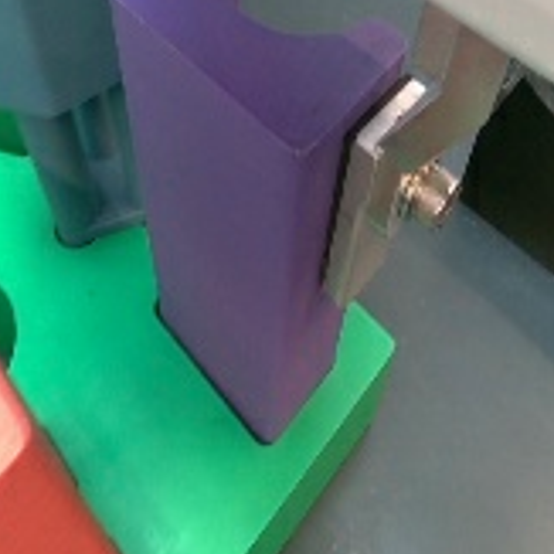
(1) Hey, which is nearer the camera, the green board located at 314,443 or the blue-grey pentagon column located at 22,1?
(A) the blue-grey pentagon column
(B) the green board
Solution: A
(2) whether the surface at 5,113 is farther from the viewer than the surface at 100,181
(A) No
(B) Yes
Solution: B
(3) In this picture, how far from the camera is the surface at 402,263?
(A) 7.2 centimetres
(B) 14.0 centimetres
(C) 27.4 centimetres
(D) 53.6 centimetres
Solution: C
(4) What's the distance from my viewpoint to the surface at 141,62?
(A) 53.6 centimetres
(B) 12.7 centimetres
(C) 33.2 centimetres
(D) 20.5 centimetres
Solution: B
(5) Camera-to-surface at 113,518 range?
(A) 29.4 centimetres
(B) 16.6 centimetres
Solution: B
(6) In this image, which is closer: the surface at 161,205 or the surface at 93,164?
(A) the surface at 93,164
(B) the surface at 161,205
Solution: B
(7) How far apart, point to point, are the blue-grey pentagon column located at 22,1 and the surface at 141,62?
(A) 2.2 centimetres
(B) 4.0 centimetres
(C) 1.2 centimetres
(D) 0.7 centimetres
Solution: B
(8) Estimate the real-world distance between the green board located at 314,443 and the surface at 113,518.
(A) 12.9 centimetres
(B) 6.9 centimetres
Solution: B
